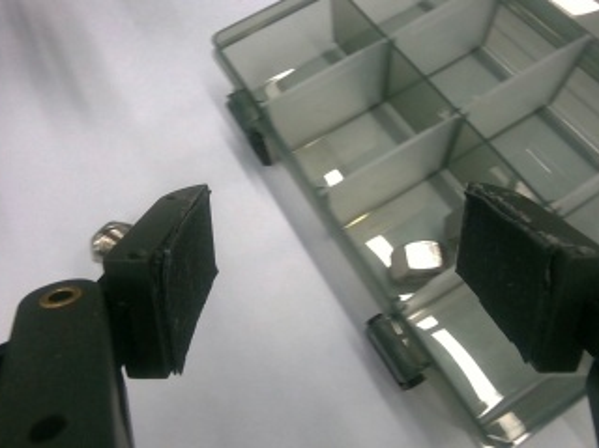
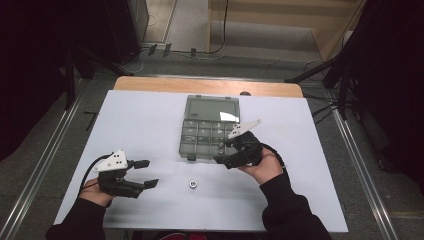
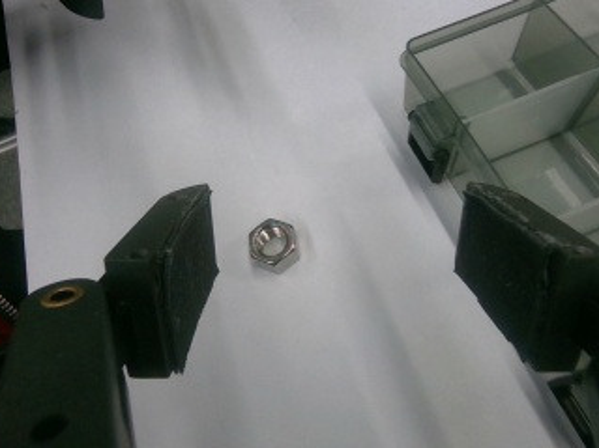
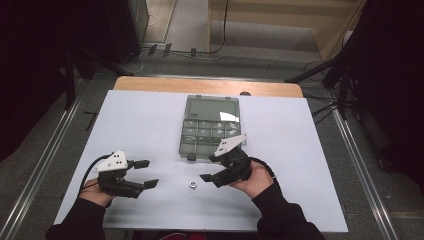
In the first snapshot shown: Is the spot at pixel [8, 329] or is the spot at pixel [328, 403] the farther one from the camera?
The spot at pixel [8, 329], it's more distant.

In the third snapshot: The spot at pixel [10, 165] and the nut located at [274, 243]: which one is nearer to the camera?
That's the nut located at [274, 243].

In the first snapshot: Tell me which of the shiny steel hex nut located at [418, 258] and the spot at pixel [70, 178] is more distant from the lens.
The spot at pixel [70, 178] is deeper.

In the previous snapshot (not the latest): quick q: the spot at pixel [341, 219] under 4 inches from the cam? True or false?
False.

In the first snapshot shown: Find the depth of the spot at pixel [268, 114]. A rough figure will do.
Roughly 7 inches from the viewpoint.

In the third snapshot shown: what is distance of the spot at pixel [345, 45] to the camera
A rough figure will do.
The depth is 9 inches.

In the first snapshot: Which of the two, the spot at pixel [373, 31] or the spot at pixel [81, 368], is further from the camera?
The spot at pixel [373, 31] is the farther one.

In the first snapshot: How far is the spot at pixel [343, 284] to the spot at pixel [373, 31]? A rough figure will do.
Best guess: 4 inches.

